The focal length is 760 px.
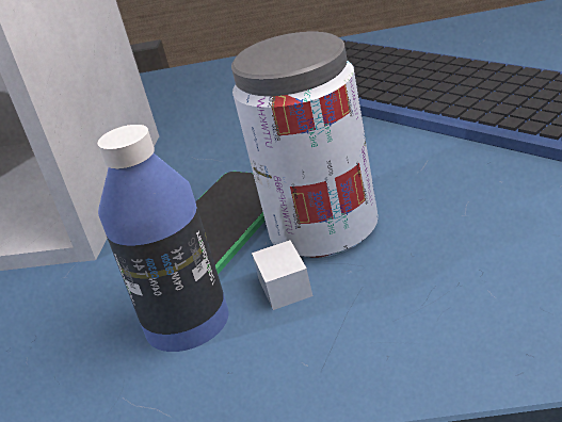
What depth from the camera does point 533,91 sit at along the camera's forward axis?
2.179 feet

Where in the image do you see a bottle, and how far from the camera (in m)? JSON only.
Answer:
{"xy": [159, 243], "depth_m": 0.451}

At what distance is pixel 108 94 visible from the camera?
0.669 metres

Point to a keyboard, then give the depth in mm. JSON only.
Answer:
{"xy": [523, 107], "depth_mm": 646}

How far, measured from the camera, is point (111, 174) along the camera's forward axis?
0.446 meters

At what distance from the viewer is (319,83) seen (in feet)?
1.571

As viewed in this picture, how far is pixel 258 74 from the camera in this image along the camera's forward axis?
479 millimetres

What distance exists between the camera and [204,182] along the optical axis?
681 millimetres

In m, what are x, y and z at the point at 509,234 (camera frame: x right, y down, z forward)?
(0.159, 0.017, 0.525)

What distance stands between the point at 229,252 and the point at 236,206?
63mm

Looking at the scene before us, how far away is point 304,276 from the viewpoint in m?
0.503

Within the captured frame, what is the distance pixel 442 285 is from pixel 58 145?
0.297 metres

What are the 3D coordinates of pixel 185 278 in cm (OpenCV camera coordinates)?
(-5.9, 4.1, 46.8)

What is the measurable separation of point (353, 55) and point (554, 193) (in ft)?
1.103

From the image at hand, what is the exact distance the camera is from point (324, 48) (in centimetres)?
49.5
